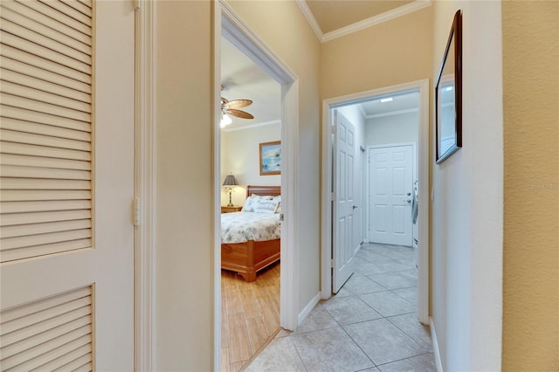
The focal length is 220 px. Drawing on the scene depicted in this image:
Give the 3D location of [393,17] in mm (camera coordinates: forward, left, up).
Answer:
(2059, -1080, 1594)

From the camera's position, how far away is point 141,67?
0.79m

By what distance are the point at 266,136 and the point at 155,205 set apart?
4682 millimetres

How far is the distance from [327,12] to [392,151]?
3232 mm

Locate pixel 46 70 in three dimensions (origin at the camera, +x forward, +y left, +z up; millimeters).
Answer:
(600, 643, 320)

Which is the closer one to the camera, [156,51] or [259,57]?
[156,51]

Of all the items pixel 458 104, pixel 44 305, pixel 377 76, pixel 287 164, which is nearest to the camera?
pixel 44 305

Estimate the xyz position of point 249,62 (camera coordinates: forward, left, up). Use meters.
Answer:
(2.67, 0.37, 1.52)

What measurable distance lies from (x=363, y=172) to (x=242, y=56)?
337 cm

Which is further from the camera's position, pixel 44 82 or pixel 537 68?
pixel 44 82

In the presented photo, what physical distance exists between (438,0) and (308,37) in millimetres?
1023

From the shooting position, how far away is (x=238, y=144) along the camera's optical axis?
5.67m

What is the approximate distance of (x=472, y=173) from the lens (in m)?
0.53

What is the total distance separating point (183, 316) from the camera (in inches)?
37.3

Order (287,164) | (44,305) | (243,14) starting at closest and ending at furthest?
(44,305) → (243,14) → (287,164)

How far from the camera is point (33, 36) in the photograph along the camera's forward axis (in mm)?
579

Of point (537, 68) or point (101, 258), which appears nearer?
point (537, 68)

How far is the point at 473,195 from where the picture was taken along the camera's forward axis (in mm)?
527

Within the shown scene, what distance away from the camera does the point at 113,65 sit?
0.73 m

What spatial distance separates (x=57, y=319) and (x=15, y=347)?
3.4 inches

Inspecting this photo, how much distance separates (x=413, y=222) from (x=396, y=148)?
1592 millimetres

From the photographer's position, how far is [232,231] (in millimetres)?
2830

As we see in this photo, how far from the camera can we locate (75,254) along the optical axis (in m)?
0.64
